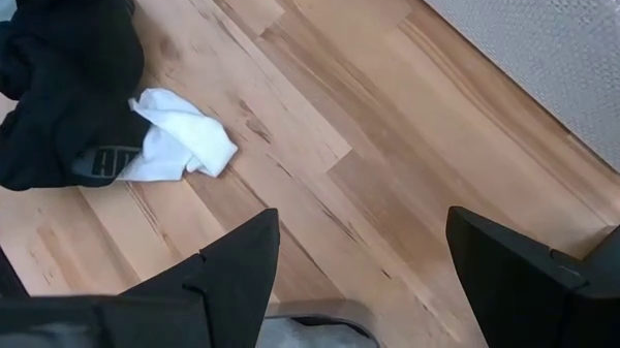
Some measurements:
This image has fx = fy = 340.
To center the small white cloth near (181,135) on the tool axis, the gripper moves 14.7 cm to the left and 2.4 cm down.
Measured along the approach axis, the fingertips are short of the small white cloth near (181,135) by 18.5 cm.
